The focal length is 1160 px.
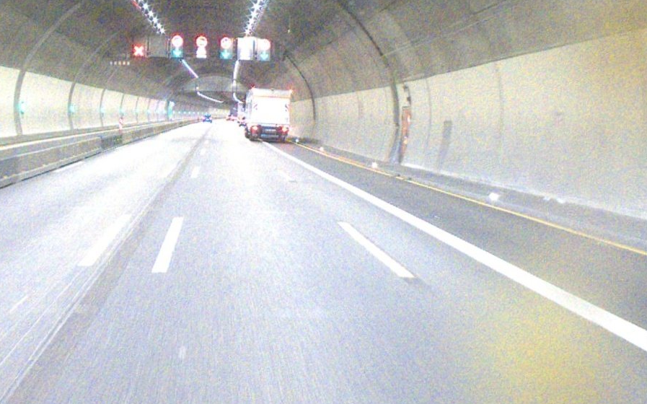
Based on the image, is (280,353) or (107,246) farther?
(107,246)

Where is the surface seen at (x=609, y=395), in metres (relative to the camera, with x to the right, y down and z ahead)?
(1.61, 1.04, 6.83)

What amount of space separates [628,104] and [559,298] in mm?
10918

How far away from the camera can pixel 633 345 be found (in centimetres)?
842

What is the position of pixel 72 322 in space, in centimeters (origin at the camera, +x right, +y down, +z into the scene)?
(-185, 85, 858)

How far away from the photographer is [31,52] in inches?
2135

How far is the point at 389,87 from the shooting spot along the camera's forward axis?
48.4 metres

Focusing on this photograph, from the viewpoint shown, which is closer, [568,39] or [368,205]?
[368,205]

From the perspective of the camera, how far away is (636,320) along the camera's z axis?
9.54 meters

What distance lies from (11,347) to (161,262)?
4.60 meters

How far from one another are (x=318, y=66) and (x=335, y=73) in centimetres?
642

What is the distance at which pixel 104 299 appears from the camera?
959 cm

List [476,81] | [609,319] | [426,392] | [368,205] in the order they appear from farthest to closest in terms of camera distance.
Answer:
[476,81] > [368,205] > [609,319] > [426,392]

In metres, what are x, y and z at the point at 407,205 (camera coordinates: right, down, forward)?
(1.54, 0.06, 21.59)

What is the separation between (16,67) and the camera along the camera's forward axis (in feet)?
172

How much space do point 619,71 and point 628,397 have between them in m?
15.0

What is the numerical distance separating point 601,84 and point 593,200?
2101 mm

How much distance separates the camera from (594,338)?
339 inches

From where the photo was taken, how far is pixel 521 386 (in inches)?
274

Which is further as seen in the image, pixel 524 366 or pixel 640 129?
pixel 640 129

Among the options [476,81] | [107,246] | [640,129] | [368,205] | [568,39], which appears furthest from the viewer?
[476,81]

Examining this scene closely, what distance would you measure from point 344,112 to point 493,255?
53.0 m

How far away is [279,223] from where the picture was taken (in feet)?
56.5
